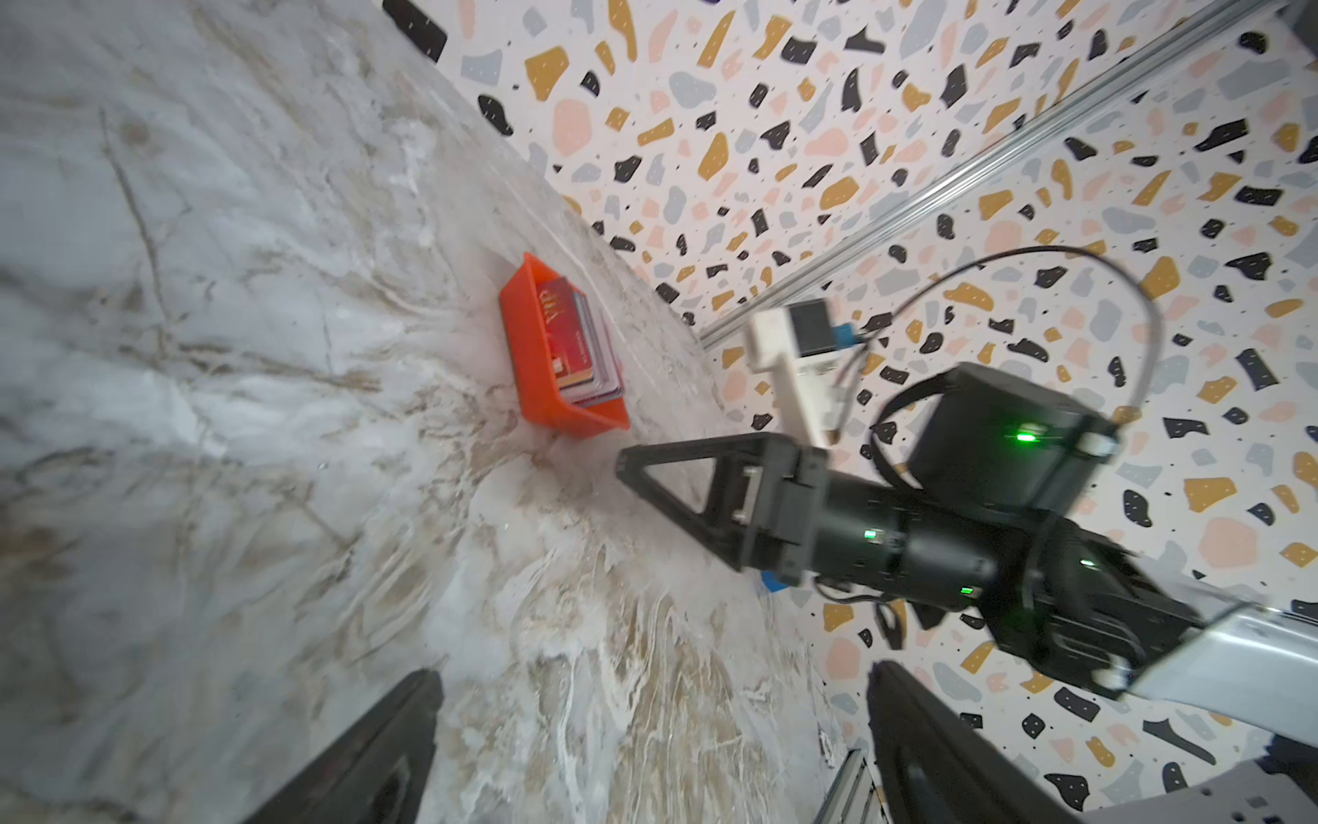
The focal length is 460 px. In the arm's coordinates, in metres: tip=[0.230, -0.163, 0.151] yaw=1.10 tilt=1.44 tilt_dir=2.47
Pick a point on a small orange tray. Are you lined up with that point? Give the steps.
Small orange tray: pixel (527, 371)
Where the gripper would land if it went straight down: (277, 822)
Gap right in the image ≈ 0.023 m
Gap up in the image ≈ 0.250 m
Image right, in the arm's axes = (cos(yaw), sin(yaw)) = (cos(1.10), sin(1.10)) = (0.454, 0.891)
Image up, in the arm's axes = (-sin(yaw), cos(yaw)) = (-0.891, 0.454)
Move = gap right × image right + gap up × image up = 0.023 × (0.454, 0.891) + 0.250 × (-0.891, 0.454) = (-0.212, 0.134) m
New position = tip + move = (0.230, -0.163) + (-0.212, 0.134) = (0.018, -0.029) m
Length of the move = √((-0.212)² + 0.134²) = 0.251 m
Lined up (within 0.02 m)? 0.251 ≥ 0.02, so no
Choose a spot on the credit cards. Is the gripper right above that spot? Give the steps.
Credit cards: pixel (581, 342)
Where the gripper would land if it went straight down: (277, 822)
Gap right in the image ≈ 0.039 m
Gap up in the image ≈ 0.278 m
Image right, in the arm's axes = (cos(yaw), sin(yaw)) = (cos(1.10), sin(1.10)) = (0.454, 0.891)
Image up, in the arm's axes = (-sin(yaw), cos(yaw)) = (-0.891, 0.454)
Move = gap right × image right + gap up × image up = 0.039 × (0.454, 0.891) + 0.278 × (-0.891, 0.454) = (-0.230, 0.161) m
New position = tip + move = (0.230, -0.163) + (-0.230, 0.161) = (0.000, -0.002) m
Length of the move = √((-0.230)² + 0.161²) = 0.281 m
Lined up (within 0.02 m)? 0.281 ≥ 0.02, so no
